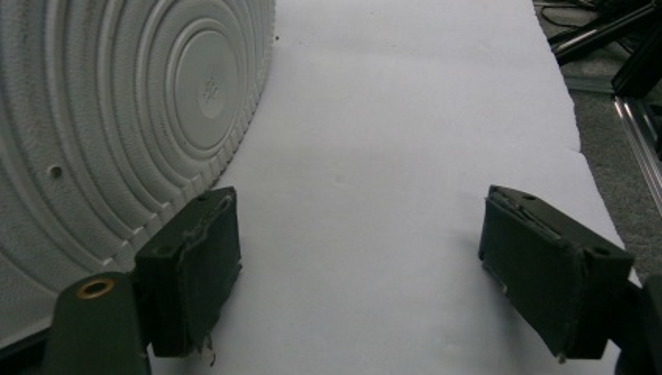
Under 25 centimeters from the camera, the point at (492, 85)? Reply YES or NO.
YES.
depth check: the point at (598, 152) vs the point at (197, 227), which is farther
I think the point at (598, 152).
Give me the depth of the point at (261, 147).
Somewhere near 13.6 centimeters.
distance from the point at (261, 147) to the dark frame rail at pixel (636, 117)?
Around 132.2 centimeters, point to point.
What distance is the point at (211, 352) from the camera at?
9.1 centimeters, roughly.
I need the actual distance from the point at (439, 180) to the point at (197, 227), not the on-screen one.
I get 8.7 centimeters.
